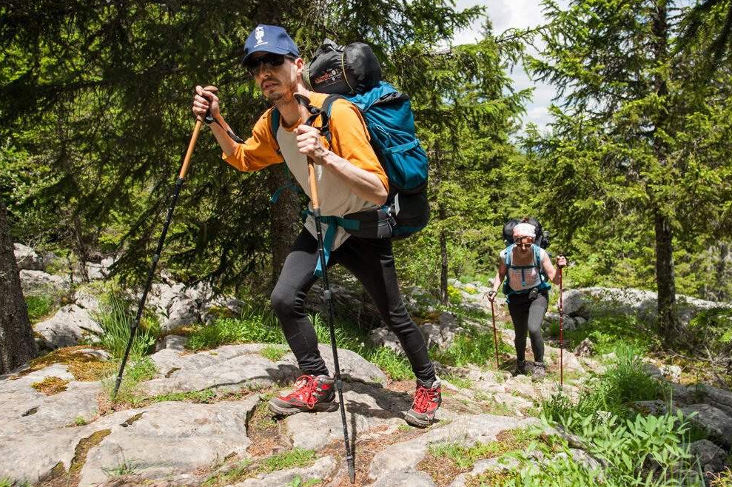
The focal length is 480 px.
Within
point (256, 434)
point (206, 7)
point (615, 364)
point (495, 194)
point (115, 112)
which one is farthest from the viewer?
point (495, 194)

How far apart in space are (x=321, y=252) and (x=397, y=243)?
26.9 ft

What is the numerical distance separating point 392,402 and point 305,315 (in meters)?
1.33

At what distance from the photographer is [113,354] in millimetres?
5071

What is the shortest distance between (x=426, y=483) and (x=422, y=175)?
2.03 metres

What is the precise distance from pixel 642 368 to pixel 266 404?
5.54 meters

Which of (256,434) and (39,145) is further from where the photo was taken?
(39,145)

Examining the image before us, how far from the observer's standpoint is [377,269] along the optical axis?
3.78 metres

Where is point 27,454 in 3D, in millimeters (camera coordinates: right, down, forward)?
(-2079, 1302, 3037)

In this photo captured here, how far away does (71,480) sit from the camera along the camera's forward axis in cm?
291

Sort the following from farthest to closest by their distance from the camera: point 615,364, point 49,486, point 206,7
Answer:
point 615,364 > point 206,7 > point 49,486

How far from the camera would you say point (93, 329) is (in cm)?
937

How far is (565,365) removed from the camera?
8280 millimetres

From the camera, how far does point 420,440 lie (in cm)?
336

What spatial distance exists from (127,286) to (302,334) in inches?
196

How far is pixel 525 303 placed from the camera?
7272 mm

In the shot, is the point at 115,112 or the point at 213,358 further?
the point at 115,112

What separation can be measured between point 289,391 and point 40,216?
8.91 meters

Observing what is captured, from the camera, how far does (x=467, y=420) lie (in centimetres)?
355

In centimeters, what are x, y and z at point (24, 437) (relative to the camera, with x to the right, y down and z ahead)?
(-223, 128, 324)

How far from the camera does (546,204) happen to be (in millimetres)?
11583

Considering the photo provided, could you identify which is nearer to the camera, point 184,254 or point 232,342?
point 232,342

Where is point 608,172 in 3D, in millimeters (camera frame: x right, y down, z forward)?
(5481, -1584, 10657)
